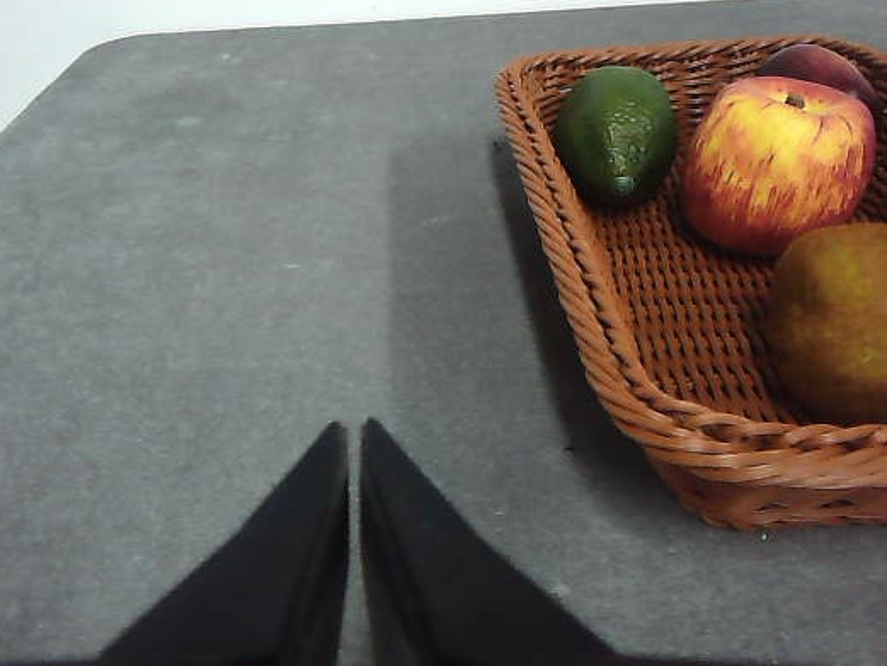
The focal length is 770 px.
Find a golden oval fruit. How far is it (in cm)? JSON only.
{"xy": [826, 322], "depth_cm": 23.8}
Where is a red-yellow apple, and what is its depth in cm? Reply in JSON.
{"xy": [778, 160], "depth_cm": 29.9}
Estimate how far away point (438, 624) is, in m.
0.071
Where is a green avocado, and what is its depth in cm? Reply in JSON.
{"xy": [615, 130], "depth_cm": 35.1}
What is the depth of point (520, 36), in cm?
64.5
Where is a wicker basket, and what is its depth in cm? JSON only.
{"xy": [615, 360], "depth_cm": 21.8}
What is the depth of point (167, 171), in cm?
47.5
